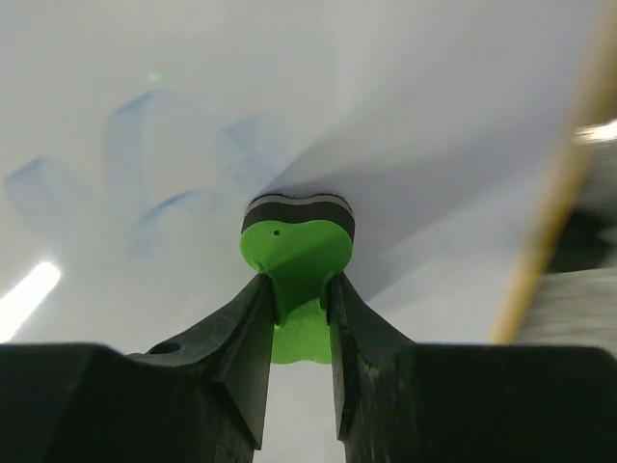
(1) Need depth of point (561,284) from the camera. Answer in mm.
Solution: Around 187 millimetres.
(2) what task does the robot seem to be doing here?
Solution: It seems to be wiping marker off a whiteboard.
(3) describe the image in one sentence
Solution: A black two-finger gripper holds a green eraser with a dark band against a glossy white surface with faint blue smudges.
(4) I need to know which of point (316,419) and the green eraser at (295,246) is farther from the camera.
Solution: Point (316,419) is further.
(5) I want to know how far point (443,285) is from the green eraser at (295,246). Answer in mm.
Solution: Estimated: 77 millimetres.
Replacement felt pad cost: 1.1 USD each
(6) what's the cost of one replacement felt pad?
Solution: 1.1 USD
(7) Judging from the image, how far is point (105,212) from point (561,284) in mm?
Solution: Around 209 millimetres.
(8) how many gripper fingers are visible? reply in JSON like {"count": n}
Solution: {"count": 2}
